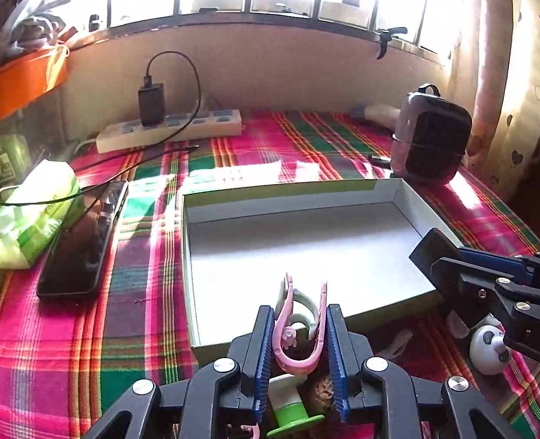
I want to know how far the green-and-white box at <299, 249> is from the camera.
23.8 cm.
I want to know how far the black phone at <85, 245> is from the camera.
21.8 cm.
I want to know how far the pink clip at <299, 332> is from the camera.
11.3 cm.
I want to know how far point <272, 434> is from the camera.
10.4 cm.
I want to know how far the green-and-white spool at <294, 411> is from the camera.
11.5 cm.
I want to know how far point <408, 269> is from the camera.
22.5 cm.
